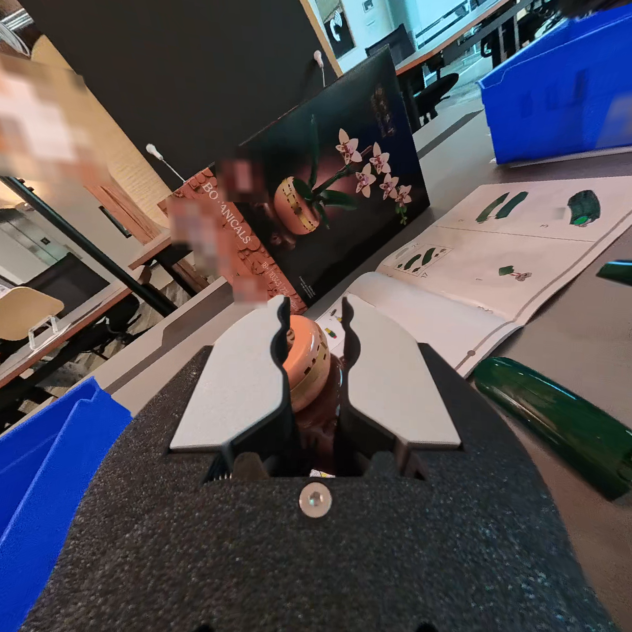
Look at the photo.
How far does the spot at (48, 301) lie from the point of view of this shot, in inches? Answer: 59.3 in
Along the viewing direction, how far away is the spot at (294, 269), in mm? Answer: 322 mm
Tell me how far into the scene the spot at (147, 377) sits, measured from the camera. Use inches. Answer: 17.5 in
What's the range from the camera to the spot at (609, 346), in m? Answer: 0.156 m
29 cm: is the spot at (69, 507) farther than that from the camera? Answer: No
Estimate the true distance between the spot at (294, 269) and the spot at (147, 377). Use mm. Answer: 326 mm
